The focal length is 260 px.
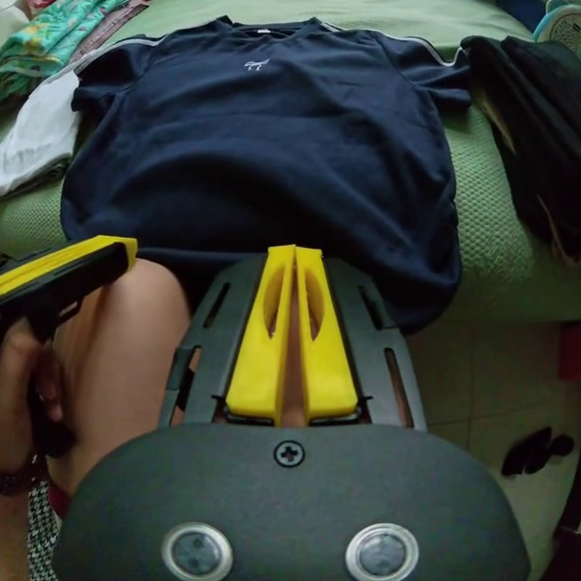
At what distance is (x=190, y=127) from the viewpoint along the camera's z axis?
0.855ft

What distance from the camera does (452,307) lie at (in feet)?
0.820

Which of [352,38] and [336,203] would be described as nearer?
[336,203]

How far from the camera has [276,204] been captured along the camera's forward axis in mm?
226

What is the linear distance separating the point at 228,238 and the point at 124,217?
13.4 cm

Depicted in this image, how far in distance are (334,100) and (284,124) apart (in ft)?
0.228

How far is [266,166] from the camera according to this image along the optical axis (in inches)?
8.90

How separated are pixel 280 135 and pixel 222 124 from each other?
77 millimetres

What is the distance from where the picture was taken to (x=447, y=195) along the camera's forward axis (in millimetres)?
196

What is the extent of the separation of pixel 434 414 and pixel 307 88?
780 mm

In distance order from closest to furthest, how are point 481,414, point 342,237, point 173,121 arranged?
1. point 342,237
2. point 173,121
3. point 481,414

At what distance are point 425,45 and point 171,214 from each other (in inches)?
18.49

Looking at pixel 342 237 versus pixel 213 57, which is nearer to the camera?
pixel 342 237

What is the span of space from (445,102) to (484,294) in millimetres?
246

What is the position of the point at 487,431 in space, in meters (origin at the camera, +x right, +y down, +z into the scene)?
(0.574, 0.440, 0.562)

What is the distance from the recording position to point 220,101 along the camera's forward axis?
0.265 m

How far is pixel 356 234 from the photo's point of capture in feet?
0.694

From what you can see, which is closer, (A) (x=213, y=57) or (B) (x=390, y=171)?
(B) (x=390, y=171)

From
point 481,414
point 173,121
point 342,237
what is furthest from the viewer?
point 481,414

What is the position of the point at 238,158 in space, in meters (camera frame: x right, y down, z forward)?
(-0.054, -0.132, 0.232)

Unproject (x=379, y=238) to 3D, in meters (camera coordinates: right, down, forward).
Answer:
(0.078, -0.045, 0.212)

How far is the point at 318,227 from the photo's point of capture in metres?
0.220

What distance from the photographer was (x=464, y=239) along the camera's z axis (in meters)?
0.216
